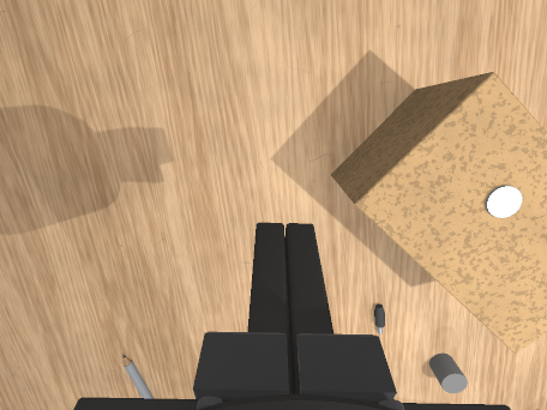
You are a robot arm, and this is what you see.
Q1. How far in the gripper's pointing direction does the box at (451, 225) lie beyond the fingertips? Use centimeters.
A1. 4.7 centimeters.

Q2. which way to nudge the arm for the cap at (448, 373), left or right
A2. Right.

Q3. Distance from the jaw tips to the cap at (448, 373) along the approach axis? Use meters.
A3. 0.054 meters.

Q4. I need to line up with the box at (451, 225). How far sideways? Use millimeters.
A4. Right by 107 millimeters.

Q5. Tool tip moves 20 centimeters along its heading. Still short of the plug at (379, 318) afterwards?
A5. No.

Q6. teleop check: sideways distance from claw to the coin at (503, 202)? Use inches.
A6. Right by 5.2 inches.

